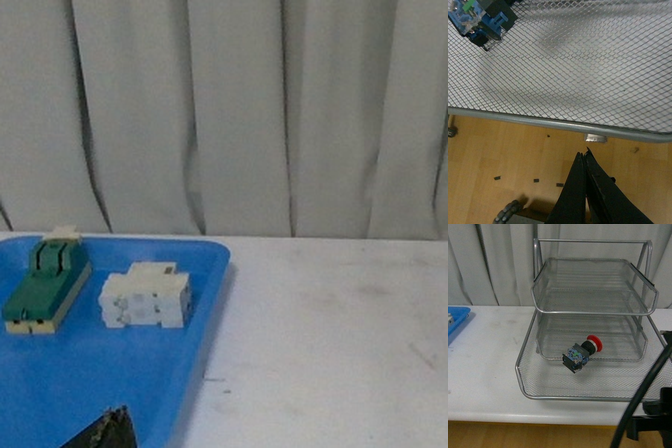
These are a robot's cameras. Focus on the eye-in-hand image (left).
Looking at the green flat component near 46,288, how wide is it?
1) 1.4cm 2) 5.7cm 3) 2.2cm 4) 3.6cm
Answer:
2
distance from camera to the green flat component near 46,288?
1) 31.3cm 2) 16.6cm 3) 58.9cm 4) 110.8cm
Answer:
3
